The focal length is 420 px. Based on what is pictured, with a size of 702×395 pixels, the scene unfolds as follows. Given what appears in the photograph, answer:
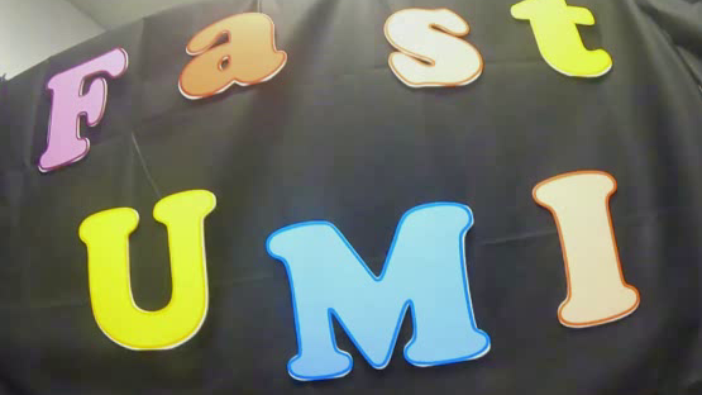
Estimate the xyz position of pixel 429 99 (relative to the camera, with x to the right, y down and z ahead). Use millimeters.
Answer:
(141, -208, 717)

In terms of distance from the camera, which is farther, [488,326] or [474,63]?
[474,63]

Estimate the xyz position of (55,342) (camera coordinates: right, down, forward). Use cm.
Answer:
(-64.3, 31.4, 64.2)

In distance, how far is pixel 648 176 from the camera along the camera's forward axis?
0.641 meters

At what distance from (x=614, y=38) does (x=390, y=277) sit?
833 millimetres

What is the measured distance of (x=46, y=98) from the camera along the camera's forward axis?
0.813 m

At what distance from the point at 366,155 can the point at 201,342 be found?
466mm

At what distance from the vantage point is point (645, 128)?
670 mm

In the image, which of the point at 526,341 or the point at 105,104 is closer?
the point at 526,341

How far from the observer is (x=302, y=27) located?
0.790 metres

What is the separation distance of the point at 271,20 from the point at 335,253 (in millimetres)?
590

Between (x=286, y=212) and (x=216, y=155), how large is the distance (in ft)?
0.605

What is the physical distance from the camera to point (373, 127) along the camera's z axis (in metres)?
0.706

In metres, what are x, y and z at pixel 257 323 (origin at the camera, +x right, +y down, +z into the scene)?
(-0.158, 0.234, 0.632)

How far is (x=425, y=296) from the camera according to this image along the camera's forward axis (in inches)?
24.36

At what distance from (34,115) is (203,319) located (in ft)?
2.588

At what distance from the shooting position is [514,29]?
764 mm

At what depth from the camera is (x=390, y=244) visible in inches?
25.40

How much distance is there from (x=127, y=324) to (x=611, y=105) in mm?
1070

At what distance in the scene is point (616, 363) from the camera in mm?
555
